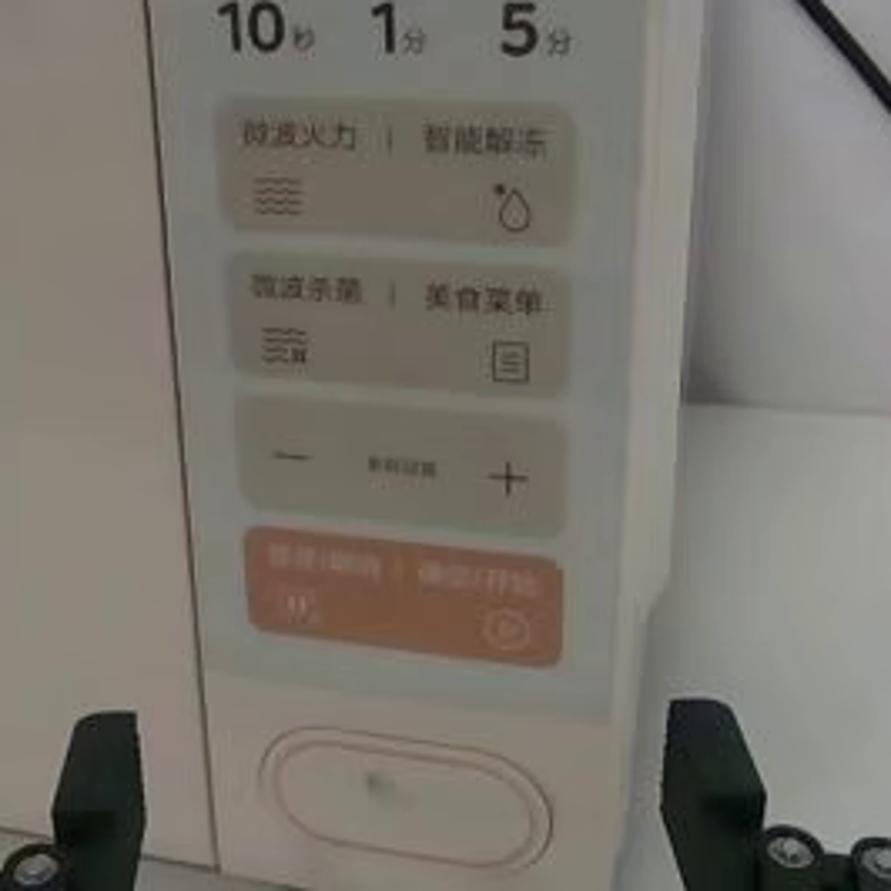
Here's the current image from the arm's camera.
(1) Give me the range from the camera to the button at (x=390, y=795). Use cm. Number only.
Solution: 25.5
